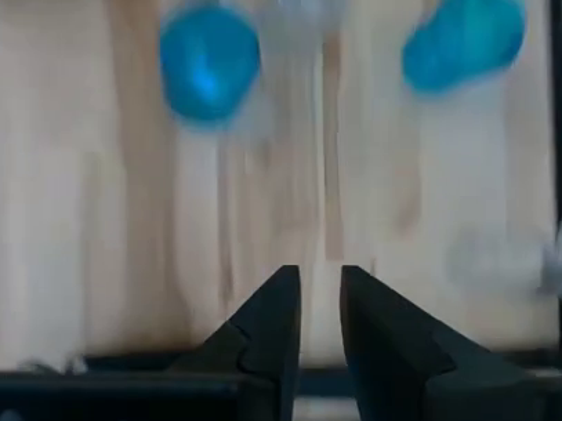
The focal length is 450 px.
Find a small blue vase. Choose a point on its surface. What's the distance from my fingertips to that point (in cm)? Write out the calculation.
Where the fingertips would meet: pixel (326, 286), depth ≈ 11.0 cm
Small blue vase: pixel (209, 47), depth ≈ 26.4 cm
Ahead = object depth − fingertip depth = 26.4 − 11.0 = 15.4 cm
Right of the fingertips ≈ -5.5 cm
Down from the fingertips ≈ -11.4 cm
Distance = √(ahead² + right² + down²) = √(15.4² + (-5.5)² + (-11.4)²) = 19.9 cm
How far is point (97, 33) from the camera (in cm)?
33.8
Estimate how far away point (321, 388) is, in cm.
35.4
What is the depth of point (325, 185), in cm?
37.4
